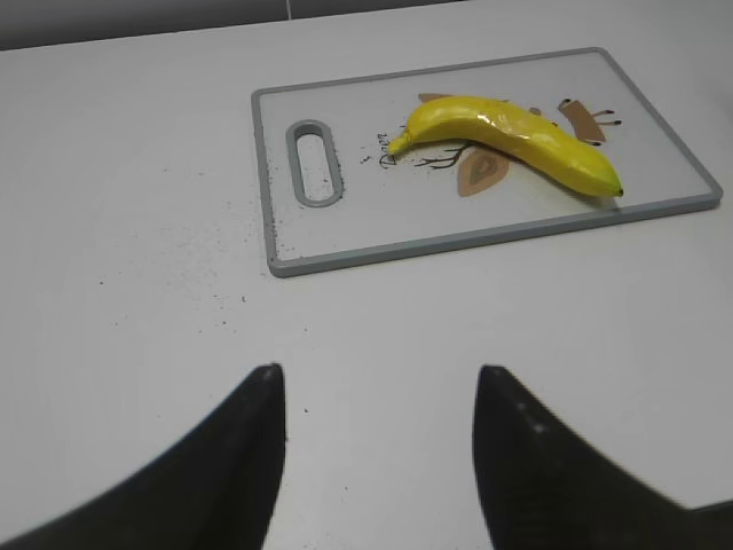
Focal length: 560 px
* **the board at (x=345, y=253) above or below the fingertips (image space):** above
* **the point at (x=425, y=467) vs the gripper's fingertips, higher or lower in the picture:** lower
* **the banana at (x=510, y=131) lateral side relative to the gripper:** right
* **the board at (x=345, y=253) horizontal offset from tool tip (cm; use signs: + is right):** -2.2
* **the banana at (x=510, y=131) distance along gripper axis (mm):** 365
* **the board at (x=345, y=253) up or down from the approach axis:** down
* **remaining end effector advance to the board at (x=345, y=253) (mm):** 292
